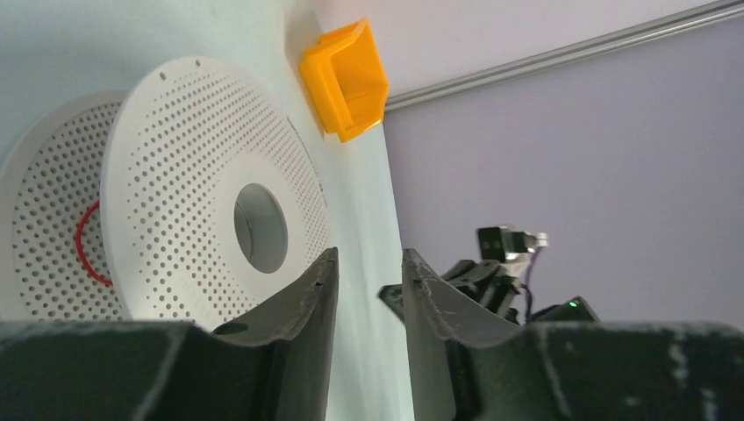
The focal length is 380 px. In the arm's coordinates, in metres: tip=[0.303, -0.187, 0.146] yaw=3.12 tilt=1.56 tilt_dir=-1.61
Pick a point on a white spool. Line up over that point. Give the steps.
White spool: at (208, 166)
Spot straight below the gripper: (215, 290)
Offset right in the image ≈ -0.027 m
Offset up in the image ≈ 0.054 m
Image right, in the arm's axes = (cos(yaw), sin(yaw)) = (cos(3.12), sin(3.12)) = (-1.000, 0.022)
Image up, in the arm's axes = (-sin(yaw), cos(yaw)) = (-0.022, -1.000)
Move = offset right × image right + offset up × image up = -0.027 × (-1.000, 0.022) + 0.054 × (-0.022, -1.000) = (0.026, -0.055) m
Goal = tip + move = (0.303, -0.187) + (0.026, -0.055) = (0.329, -0.242) m
Length of the move = √(0.026² + (-0.055)²) = 0.061 m
Lined up already (within 0.02 m)? 0.061 ≥ 0.02, so no
